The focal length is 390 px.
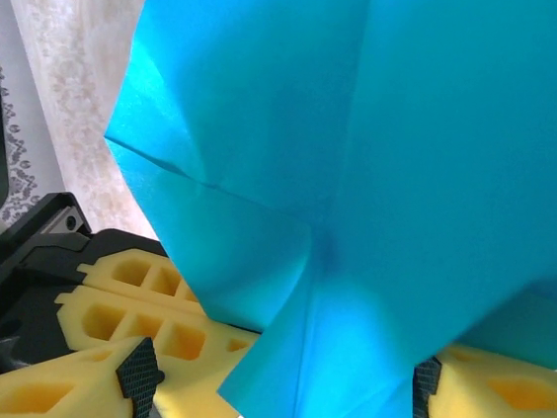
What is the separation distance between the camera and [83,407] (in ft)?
0.205

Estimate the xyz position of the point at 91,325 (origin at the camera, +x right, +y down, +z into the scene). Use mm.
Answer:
(-52, 32, 108)

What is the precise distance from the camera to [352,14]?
0.064m

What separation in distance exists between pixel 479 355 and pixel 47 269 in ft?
0.385

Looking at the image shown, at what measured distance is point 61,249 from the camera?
12.4cm

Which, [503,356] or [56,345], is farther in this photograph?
[56,345]

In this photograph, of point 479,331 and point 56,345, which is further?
point 56,345

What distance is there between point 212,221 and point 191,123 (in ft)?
0.076

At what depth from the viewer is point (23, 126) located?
62.9 cm

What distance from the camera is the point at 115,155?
0.275 feet

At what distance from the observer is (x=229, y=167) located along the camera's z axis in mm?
80

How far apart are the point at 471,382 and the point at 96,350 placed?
7.3 centimetres

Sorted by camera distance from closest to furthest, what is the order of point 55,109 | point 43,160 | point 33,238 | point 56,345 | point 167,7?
point 167,7 < point 56,345 < point 33,238 < point 55,109 < point 43,160

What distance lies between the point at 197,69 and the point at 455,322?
68 millimetres

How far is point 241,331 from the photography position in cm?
11.3

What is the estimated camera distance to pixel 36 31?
50.0 cm

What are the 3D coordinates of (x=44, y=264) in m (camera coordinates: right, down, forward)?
(-0.071, 0.017, 0.118)

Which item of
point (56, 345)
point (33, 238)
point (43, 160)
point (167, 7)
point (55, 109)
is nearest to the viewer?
point (167, 7)

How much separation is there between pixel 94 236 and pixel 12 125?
24.84 inches

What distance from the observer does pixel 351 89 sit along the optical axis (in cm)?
6.9

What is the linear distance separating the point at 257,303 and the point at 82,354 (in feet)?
0.139

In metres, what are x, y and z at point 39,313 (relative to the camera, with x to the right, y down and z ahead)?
(-0.066, 0.029, 0.106)
